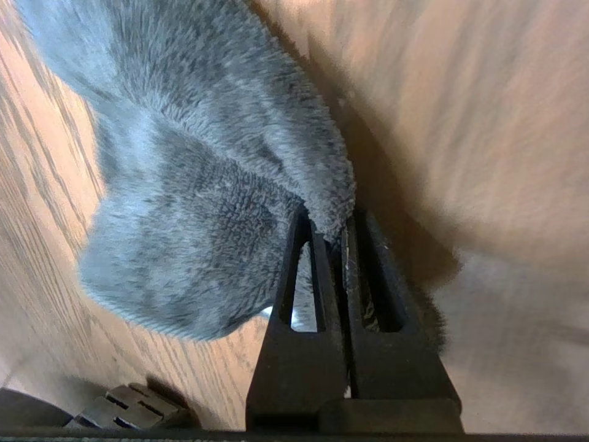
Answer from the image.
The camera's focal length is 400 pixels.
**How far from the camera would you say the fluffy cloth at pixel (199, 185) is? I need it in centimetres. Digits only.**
14.6

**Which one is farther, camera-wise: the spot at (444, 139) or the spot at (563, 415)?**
spot at (563, 415)

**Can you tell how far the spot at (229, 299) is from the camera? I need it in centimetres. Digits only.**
15.4

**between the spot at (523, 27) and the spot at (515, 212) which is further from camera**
spot at (515, 212)

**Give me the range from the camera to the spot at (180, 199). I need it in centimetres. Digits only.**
15.1

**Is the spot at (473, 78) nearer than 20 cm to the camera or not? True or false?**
true

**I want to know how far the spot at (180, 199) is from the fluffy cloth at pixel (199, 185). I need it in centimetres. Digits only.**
1.1

